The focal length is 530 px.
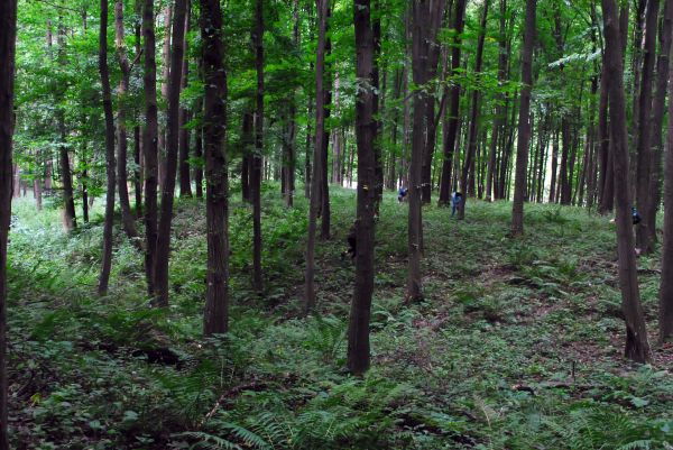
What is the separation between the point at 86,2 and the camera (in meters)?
18.7

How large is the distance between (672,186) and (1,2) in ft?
34.8

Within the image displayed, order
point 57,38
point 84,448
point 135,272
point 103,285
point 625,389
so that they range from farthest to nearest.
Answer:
point 57,38, point 135,272, point 103,285, point 625,389, point 84,448

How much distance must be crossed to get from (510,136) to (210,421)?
35004 millimetres

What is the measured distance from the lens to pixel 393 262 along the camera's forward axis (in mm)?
16812

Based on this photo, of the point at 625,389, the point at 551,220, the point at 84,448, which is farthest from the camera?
the point at 551,220

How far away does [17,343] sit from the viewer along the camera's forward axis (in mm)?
6043

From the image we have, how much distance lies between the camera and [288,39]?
1455 cm

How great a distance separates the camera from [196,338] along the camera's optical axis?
885 cm

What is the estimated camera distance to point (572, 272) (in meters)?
14.5

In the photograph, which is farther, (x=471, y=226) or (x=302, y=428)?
(x=471, y=226)

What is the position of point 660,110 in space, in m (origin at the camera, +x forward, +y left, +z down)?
(14.96, -9.21, -3.26)

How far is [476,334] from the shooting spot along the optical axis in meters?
10.8

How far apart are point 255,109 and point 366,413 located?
449 inches

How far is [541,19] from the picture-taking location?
2598 cm

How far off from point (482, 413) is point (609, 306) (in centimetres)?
714

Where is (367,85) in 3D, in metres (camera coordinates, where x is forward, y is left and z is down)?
(7.12, -0.42, -1.88)

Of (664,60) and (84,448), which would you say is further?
(664,60)

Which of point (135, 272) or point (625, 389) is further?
point (135, 272)

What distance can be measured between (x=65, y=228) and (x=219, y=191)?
704 inches

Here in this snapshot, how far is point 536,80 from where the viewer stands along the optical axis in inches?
1153

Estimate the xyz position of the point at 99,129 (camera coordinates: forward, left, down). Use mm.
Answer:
(19609, 8854, -3559)

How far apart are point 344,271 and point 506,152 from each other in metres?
23.8
